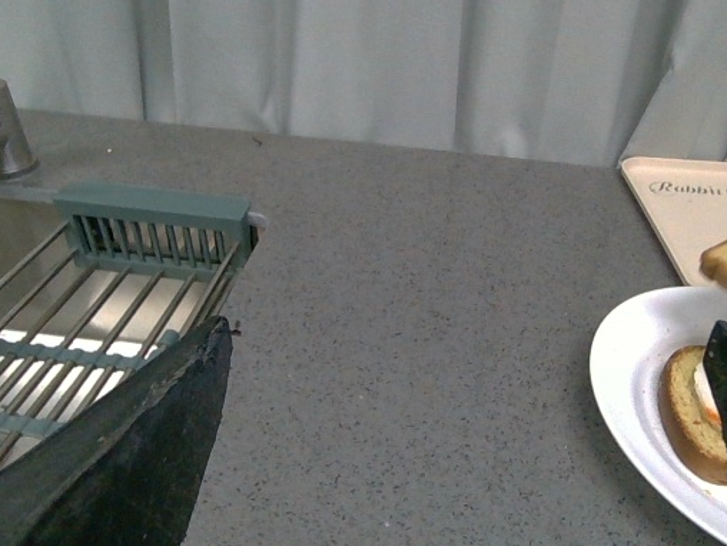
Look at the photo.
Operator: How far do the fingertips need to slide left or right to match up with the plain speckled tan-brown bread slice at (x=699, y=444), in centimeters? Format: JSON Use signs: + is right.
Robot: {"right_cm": 16.7}
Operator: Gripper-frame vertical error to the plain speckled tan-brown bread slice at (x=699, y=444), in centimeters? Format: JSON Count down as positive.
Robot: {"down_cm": 22.0}
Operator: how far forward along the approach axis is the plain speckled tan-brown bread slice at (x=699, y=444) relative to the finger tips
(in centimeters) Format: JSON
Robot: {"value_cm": 15.7}
